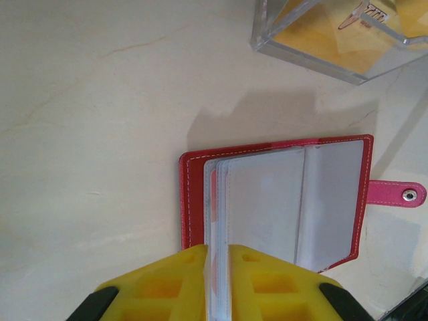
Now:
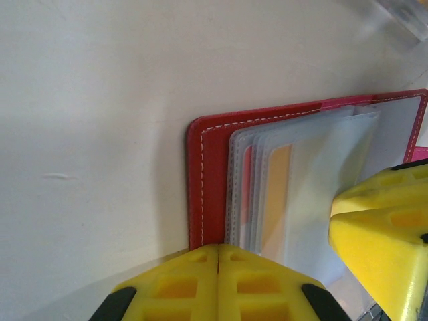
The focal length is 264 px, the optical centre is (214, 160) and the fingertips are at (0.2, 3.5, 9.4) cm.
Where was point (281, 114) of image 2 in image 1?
[240, 150]
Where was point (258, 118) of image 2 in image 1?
[223, 152]
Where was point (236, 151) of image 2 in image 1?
[205, 172]
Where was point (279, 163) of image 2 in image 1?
[236, 180]
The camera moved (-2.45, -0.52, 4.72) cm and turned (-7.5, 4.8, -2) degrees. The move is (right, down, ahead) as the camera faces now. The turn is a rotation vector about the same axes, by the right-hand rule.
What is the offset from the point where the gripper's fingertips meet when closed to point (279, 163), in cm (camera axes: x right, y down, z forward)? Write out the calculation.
Same point in image 1: (236, 180)
Lens distortion: small
With the camera's turn undone = (236, 180) rotated by (7.5, -4.8, 2) degrees = (214, 146)
Parallax in x = 214 - 279 = -65 px
Pixels from centre = 214 - 214 = 0 px
Depth = (focal length * move right - pixels from centre * move ahead) / parallax = (264 * (-2.45) - 0 * 4.72) / (-65) = (-646.8 - 0) / (-65) = -646.8 / (-65) = 10.0 cm
Right of the camera = (x - centre x) * depth / focal length = (279 - 214) * 10.0 / 264 = 2.5 cm
Down from the camera = (y - centre y) * depth / focal length = (163 - 160) * 10.0 / 264 = 0.1 cm
From the fingertips = (right, down, depth) - fingertips = (2.5, 0.1, 10.0) - (0.2, 3.5, 9.4) = (2.3, -3.4, 0.6) cm
Would closing now pinch that exact spot? no
